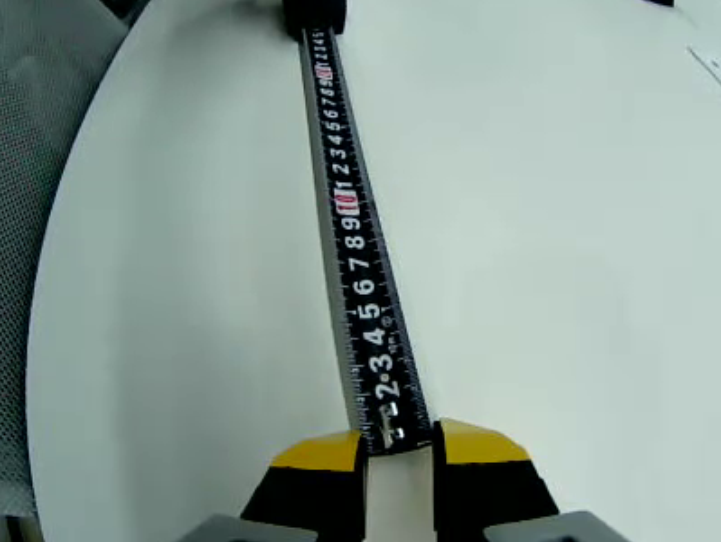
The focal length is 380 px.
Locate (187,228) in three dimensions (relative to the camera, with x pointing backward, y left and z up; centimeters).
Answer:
(-17.4, 8.5, 2.0)

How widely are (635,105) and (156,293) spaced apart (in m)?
0.313

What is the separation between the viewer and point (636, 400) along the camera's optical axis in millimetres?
125

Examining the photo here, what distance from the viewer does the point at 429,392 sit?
136 mm

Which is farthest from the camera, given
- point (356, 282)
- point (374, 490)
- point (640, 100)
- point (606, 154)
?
point (640, 100)

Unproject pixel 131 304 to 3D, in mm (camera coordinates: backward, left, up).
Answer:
(-159, 109, -17)

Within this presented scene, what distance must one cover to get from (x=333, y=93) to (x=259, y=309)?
4.97 inches

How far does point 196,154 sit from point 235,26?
0.495 ft

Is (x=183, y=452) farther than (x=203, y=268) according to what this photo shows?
No

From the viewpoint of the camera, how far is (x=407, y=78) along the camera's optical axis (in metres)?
0.211

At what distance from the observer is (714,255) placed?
0.485ft

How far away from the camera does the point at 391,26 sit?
9.47 inches

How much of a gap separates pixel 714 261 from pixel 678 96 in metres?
0.158

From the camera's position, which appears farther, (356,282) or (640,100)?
(640,100)

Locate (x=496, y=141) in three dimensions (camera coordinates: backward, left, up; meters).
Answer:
(-0.186, -0.071, 0.068)

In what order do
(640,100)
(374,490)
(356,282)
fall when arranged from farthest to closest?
1. (640,100)
2. (356,282)
3. (374,490)

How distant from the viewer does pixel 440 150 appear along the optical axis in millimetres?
184

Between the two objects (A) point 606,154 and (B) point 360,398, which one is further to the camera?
(A) point 606,154

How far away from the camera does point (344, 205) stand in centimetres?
16.5

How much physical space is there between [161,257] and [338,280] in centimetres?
9.1

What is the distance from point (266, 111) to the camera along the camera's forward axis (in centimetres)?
20.6

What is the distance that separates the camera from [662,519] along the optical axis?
0.099 metres

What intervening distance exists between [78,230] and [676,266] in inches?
13.00
